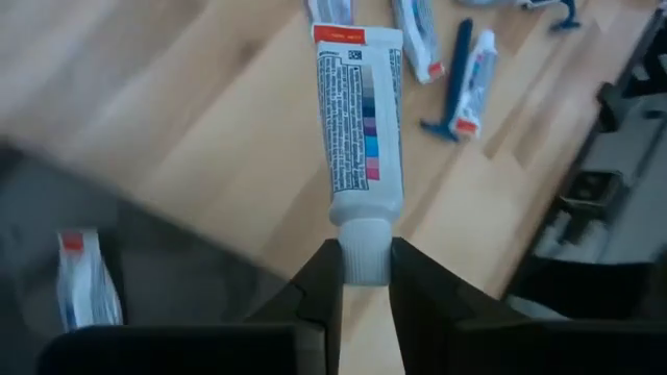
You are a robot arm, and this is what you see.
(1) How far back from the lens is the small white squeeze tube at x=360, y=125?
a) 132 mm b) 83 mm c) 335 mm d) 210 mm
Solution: a) 132 mm
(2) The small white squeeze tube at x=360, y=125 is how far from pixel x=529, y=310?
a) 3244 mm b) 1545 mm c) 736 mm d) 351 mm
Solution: d) 351 mm
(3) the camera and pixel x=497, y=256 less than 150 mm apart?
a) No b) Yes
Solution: a) No
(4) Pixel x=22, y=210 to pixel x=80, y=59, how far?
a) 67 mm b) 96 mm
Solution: b) 96 mm
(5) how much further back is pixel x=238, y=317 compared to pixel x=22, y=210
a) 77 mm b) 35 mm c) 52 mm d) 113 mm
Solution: c) 52 mm
